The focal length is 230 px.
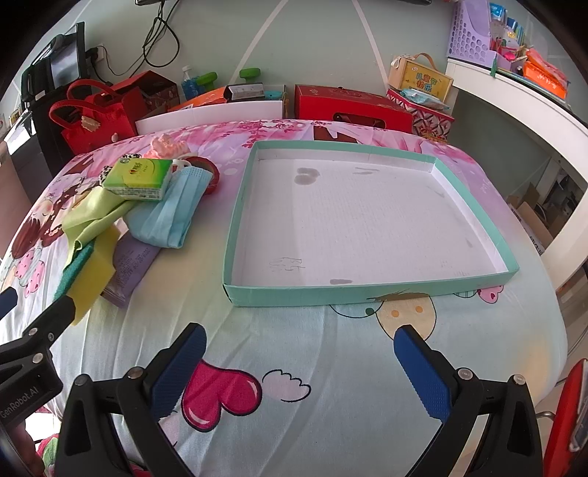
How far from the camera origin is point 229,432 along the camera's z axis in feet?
0.344

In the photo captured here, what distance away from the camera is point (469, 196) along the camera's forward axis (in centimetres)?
23.7

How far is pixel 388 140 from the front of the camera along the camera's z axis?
0.389 metres

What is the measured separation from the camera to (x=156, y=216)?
0.564ft

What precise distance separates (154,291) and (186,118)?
48.7 centimetres

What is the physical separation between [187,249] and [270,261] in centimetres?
8.1

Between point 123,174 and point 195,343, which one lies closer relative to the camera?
point 195,343

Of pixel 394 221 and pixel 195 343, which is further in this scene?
pixel 394 221

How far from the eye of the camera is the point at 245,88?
1.482 feet

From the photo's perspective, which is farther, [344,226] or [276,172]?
[276,172]

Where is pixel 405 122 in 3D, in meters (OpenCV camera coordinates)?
(0.310, -0.393, 0.509)

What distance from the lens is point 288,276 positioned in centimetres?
18.2

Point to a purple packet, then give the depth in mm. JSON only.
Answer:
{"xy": [131, 267], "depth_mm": 156}

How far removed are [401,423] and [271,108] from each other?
0.586m

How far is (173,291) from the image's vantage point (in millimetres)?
166

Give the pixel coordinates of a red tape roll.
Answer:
[214, 181]

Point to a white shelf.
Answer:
[521,98]

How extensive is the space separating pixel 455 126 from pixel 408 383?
3.608ft

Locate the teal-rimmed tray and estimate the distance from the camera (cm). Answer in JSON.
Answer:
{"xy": [367, 289], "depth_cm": 14.9}

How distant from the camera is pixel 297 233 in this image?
211 mm

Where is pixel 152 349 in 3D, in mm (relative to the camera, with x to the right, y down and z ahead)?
(-109, 68, 133)
